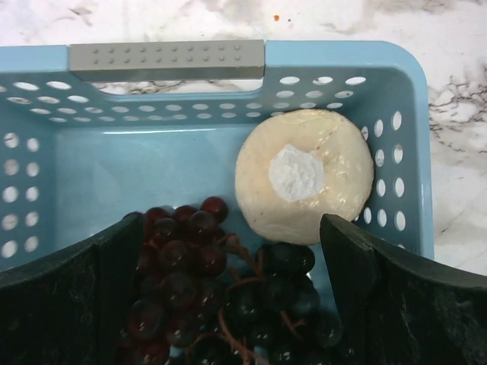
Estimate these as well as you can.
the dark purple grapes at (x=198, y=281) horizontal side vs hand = left
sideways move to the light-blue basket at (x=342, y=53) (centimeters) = 4.7 to the right
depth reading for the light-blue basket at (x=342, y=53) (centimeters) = 12.0
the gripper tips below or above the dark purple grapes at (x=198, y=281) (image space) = above
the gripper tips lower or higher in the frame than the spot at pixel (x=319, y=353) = higher
